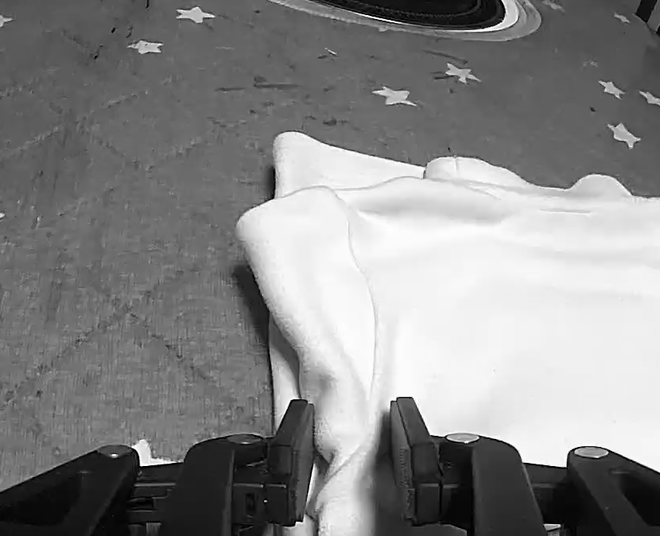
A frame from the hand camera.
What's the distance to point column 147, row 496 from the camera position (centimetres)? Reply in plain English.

The distance from the camera to point column 147, row 496 is 8.9 centimeters.

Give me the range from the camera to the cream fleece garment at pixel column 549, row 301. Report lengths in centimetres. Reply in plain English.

The z-distance from the camera to the cream fleece garment at pixel column 549, row 301 is 20.4 centimeters.

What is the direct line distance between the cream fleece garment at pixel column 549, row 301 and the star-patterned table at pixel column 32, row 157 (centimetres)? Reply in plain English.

The Euclidean distance from the cream fleece garment at pixel column 549, row 301 to the star-patterned table at pixel column 32, row 157 measures 22.8 centimeters.

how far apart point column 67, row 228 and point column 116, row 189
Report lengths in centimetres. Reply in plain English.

The direct distance between point column 67, row 228 and point column 116, row 189 works out to 3.0 centimeters.

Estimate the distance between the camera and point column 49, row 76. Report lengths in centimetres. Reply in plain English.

Point column 49, row 76 is at a depth of 29.1 centimeters.

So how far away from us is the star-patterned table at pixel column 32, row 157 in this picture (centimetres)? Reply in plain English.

Along the camera's viewing axis, the star-patterned table at pixel column 32, row 157 is 24.4 centimeters out.

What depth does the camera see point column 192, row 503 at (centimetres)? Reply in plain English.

The scene depth at point column 192, row 503 is 8.0 centimeters.

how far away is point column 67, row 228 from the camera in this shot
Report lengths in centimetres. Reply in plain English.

The photo places point column 67, row 228 at a depth of 21.9 centimeters.

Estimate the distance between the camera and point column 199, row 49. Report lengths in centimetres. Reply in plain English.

The distance from the camera to point column 199, row 49 is 33.5 centimeters.

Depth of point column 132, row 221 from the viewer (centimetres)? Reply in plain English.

The estimated depth of point column 132, row 221 from the camera is 22.8 centimeters.

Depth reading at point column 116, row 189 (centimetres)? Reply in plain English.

Relative to the camera, point column 116, row 189 sits at a depth of 23.9 centimeters.

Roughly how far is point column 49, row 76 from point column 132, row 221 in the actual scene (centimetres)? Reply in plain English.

The actual distance between point column 49, row 76 and point column 132, row 221 is close to 13.4 centimeters.

